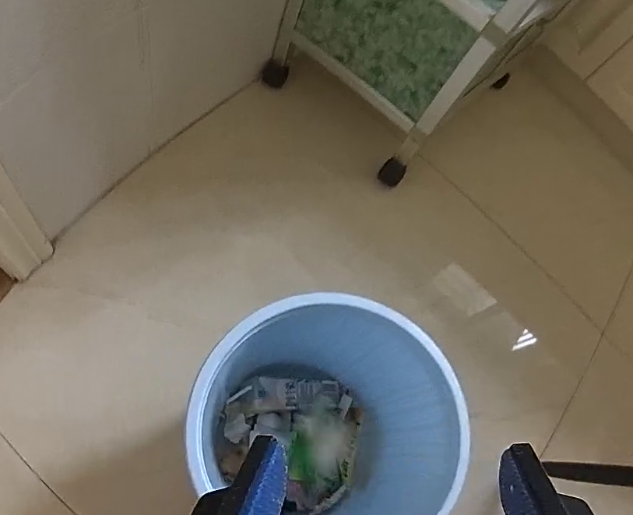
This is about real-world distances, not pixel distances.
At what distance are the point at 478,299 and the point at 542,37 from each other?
1.944ft

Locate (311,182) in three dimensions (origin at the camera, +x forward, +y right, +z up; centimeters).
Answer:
(76.3, -0.9, 11.5)

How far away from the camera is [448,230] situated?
76.8 cm

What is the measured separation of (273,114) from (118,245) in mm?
323

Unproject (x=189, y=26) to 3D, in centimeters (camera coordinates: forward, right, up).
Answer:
(57.3, -16.9, 29.6)

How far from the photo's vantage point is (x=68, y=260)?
674 millimetres

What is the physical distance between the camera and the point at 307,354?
55.2 centimetres

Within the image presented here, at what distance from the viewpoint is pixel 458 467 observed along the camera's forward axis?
0.37 metres

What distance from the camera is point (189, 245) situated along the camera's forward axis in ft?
2.32

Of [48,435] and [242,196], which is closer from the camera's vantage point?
[48,435]

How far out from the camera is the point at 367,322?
0.46 m

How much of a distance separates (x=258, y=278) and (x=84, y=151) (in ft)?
1.00

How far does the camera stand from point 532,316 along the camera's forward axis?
2.429 ft

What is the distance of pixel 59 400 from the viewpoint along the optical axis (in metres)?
0.60

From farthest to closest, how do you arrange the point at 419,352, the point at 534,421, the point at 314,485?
the point at 534,421 → the point at 314,485 → the point at 419,352

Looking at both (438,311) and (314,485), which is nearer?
(314,485)

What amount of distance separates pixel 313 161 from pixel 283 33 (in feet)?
0.71
